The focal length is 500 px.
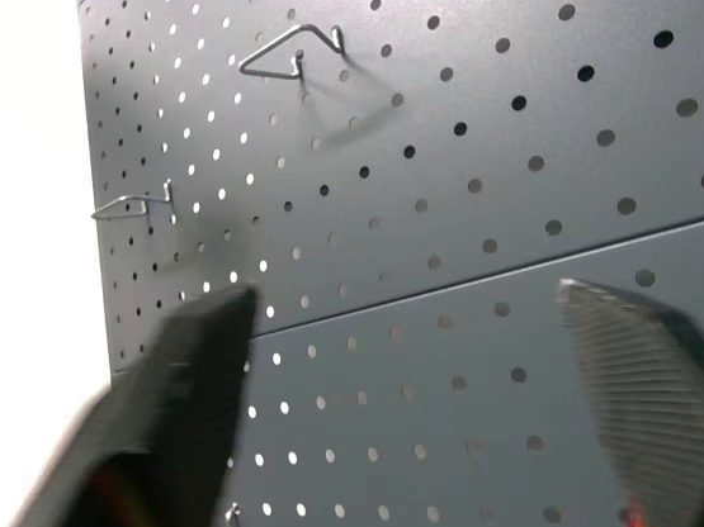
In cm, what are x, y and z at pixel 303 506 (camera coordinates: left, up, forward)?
(2.4, -12.0, 24.8)

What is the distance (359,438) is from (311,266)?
0.084 m

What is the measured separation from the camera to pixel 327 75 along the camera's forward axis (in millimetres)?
245

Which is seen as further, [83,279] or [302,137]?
[83,279]

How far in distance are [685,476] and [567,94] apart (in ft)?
0.474

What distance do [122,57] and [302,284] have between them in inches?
9.80

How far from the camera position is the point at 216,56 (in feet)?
0.982

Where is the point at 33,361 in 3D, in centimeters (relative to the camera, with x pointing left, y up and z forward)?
(22.8, -7.1, 36.2)

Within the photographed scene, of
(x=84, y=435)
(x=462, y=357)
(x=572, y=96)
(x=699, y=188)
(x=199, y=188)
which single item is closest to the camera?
(x=84, y=435)

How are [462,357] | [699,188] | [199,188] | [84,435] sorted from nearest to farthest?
[84,435] → [699,188] → [462,357] → [199,188]

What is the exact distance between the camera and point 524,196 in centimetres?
18.4

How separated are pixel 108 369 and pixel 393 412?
10.76 inches

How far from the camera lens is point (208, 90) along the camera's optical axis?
303 mm

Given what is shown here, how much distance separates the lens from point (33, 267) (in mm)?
373

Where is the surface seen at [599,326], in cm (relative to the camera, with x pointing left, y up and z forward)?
(-4.5, -1.2, 9.1)

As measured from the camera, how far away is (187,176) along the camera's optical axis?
0.315 metres

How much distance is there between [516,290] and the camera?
185mm

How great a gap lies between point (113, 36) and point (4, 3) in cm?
10.0

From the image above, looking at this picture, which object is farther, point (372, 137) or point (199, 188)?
point (199, 188)

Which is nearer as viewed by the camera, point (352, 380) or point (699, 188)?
point (699, 188)

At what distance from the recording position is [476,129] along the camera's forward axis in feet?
0.644

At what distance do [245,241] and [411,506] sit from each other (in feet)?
0.517

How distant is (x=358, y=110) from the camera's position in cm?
23.3
